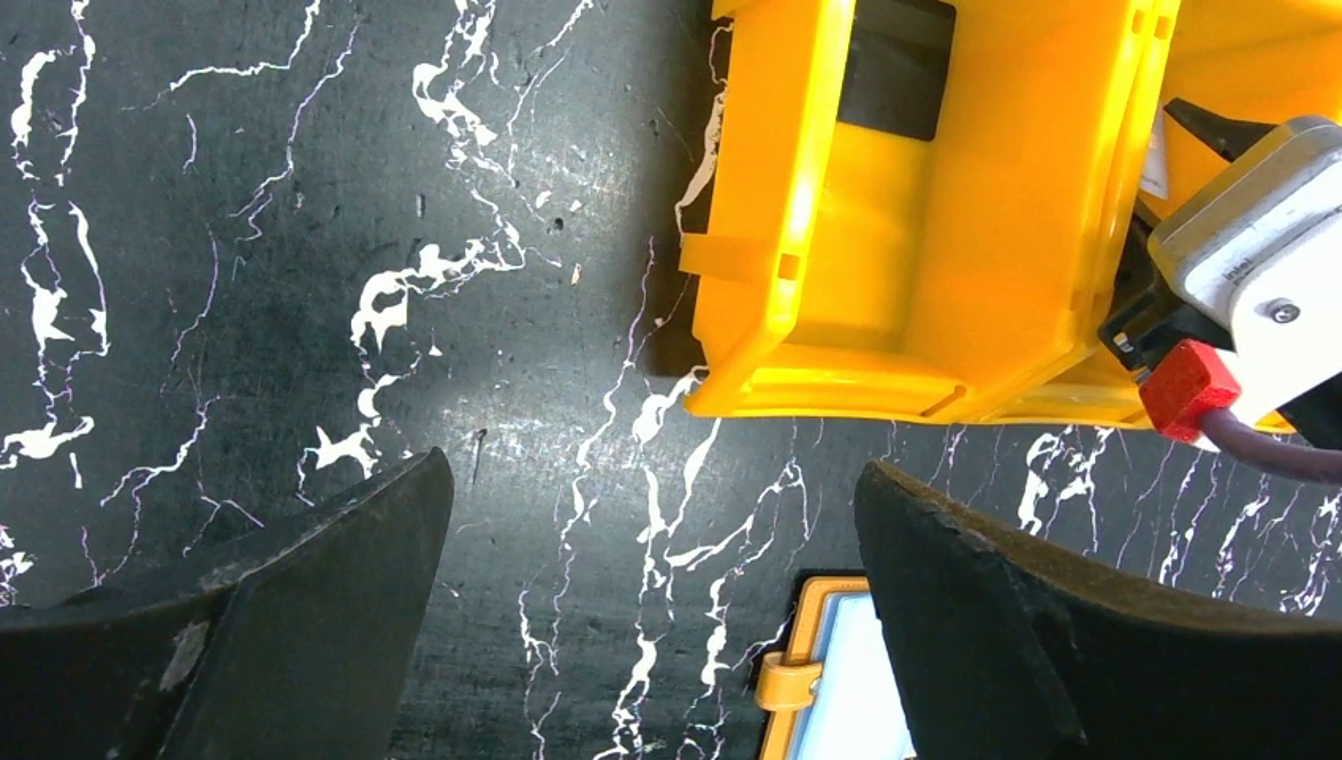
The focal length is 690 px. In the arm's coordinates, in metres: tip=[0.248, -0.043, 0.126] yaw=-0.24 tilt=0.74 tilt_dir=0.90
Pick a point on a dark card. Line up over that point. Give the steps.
Dark card: at (894, 70)
Going straight down, the gripper lands at: (542, 374)
Gap right in the image ≈ 0.145 m
Gap up in the image ≈ 0.116 m
Image right, in the arm's axes = (cos(yaw), sin(yaw)) = (cos(-0.24), sin(-0.24)) = (0.971, -0.238)
Image up, in the arm's axes = (-sin(yaw), cos(yaw)) = (0.238, 0.971)
Move = gap right × image right + gap up × image up = 0.145 × (0.971, -0.238) + 0.116 × (0.238, 0.971) = (0.168, 0.078) m
Target = tip + move = (0.248, -0.043) + (0.168, 0.078) = (0.416, 0.035) m
Distance to move = √(0.168² + 0.078²) = 0.185 m
Lined up before moving (within 0.02 m)? 0.185 ≥ 0.02, so no
